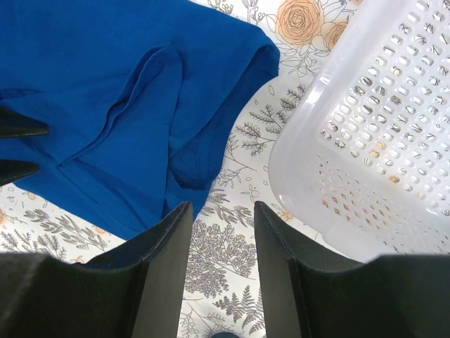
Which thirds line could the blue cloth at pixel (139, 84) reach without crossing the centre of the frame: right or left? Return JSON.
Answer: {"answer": "left"}
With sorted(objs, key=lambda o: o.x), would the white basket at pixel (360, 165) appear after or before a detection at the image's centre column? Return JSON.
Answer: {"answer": "after"}
